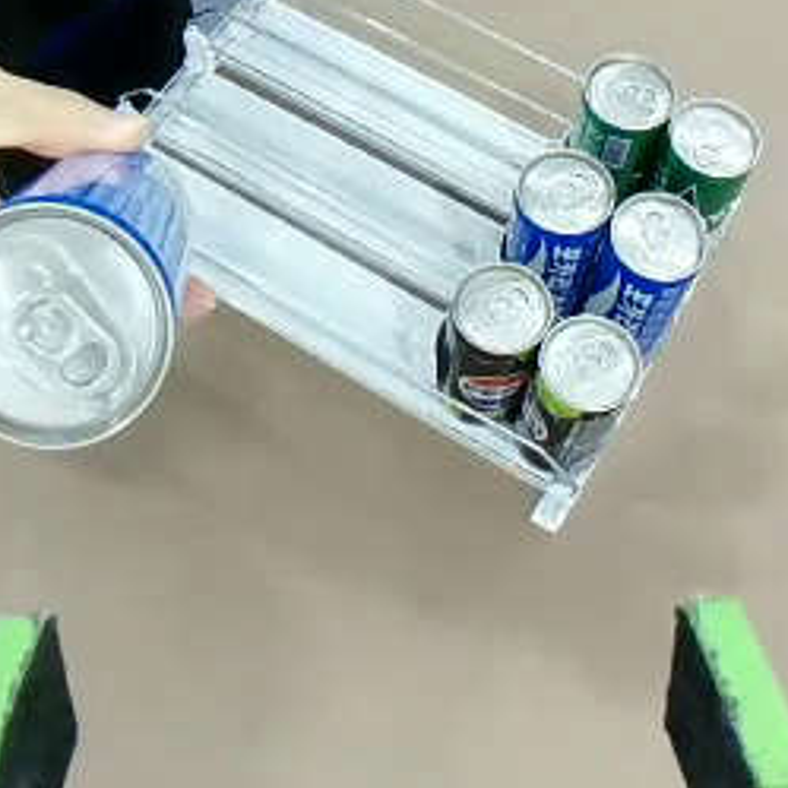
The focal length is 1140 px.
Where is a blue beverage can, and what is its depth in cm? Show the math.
Location: (653, 257)
Opposite edges: (605, 252), (690, 286)
Span in pixels = √((690 - 605)² + (286 - 252)²) = 92 px
True span ≈ 4.7 cm
Distance from the camera = focal length × true span / span in pixels = 1140 × 4.7 / 92 = 58.2 cm
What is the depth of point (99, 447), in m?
0.666
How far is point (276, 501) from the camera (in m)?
0.654
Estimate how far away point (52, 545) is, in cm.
63.9
